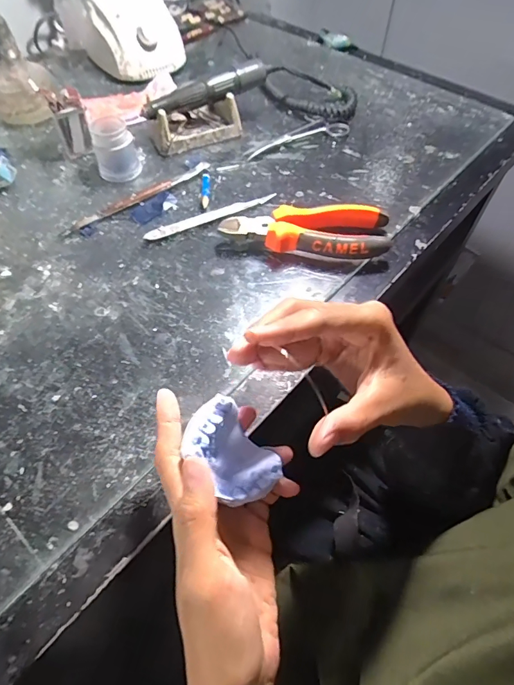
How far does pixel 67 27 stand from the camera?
0.553m

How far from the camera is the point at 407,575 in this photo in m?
0.278

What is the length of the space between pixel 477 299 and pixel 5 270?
0.938 metres

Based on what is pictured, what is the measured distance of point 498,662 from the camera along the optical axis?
0.186m

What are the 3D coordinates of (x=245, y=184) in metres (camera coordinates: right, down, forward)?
(-0.013, -0.167, 0.443)

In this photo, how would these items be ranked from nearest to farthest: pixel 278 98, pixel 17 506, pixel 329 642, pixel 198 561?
1. pixel 198 561
2. pixel 17 506
3. pixel 329 642
4. pixel 278 98

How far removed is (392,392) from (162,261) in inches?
9.49

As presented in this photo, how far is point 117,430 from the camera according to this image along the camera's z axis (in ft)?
0.969

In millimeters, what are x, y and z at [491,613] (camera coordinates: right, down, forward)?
(119, 137, 213)

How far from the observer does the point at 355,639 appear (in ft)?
0.944

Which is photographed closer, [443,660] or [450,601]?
[443,660]

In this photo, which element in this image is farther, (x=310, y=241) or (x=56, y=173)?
(x=56, y=173)

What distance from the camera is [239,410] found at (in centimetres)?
26.6

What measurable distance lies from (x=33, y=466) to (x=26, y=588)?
7.1 centimetres

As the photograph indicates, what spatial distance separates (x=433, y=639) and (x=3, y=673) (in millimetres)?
228

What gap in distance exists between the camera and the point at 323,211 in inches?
15.32

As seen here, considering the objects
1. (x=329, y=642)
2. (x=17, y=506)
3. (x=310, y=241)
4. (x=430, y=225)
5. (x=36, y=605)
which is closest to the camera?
(x=36, y=605)

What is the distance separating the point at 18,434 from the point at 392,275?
1.059 ft

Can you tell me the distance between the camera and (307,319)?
21.9 cm

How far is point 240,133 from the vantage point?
1.613 feet

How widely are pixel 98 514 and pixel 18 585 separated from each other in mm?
54

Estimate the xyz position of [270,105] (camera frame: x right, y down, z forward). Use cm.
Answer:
(1.7, -29.9, 52.9)

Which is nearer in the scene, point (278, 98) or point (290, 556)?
point (290, 556)
